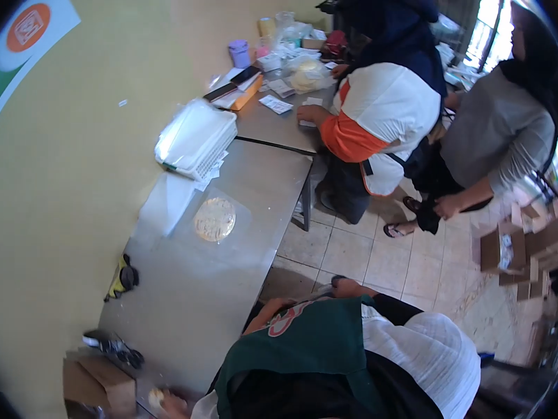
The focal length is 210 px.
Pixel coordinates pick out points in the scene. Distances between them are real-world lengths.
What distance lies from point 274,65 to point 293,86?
10.36 inches

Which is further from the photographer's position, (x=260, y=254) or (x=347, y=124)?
(x=260, y=254)

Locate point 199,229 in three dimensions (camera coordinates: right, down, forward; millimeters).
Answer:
(-268, 68, 688)

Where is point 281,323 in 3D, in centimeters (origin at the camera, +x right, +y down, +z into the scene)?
(0.5, 16.6, 28.1)

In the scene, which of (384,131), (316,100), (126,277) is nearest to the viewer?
(384,131)

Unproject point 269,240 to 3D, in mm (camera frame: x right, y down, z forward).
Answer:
(-29, 94, 652)

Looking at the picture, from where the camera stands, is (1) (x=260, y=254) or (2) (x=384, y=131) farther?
(1) (x=260, y=254)

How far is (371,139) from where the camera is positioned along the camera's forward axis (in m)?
0.505

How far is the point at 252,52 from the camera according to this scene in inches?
41.03

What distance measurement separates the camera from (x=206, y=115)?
794 millimetres

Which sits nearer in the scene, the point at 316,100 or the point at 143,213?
the point at 143,213

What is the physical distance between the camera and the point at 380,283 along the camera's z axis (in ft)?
4.036

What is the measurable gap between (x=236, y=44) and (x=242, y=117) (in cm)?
44.5

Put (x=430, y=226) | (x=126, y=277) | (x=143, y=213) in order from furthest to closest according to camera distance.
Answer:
(x=430, y=226)
(x=143, y=213)
(x=126, y=277)

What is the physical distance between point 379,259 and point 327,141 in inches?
40.43

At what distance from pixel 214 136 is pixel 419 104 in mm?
668

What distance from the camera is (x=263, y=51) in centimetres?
104.6

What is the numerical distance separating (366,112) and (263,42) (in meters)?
1.042

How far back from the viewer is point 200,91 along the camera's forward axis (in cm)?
84.5

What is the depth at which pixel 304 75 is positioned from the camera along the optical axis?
931 millimetres

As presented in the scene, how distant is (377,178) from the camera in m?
0.724

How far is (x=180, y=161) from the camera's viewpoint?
2.300 feet

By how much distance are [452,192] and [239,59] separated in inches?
47.49
